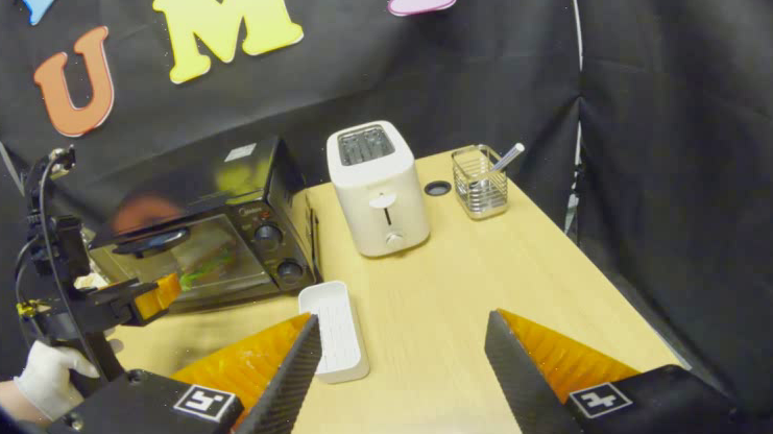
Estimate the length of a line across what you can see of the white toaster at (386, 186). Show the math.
Actual size ≈ 11.7 cm
Edges: (339, 200), (417, 177)
Size in the image = √((417 - 339)² + (200 - 177)²) = 81 px
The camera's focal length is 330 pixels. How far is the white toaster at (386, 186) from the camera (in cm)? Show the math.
Depth = focal length × actual size / size in the image = 330 × 11.7 / 81 = 47.7 cm
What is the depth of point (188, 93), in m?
0.698
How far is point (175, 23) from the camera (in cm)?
60.2
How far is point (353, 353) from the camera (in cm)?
36.4
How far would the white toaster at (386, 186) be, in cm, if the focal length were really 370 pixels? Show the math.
Depth = focal length × actual size / size in the image = 370 × 11.7 / 81 = 53.4 cm
